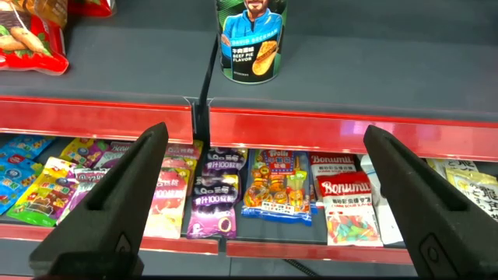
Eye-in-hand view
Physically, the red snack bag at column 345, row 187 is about 166mm in length.
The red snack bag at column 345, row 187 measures 110mm across.
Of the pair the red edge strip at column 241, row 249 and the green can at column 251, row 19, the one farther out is the red edge strip.
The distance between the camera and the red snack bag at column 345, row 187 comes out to 604mm.
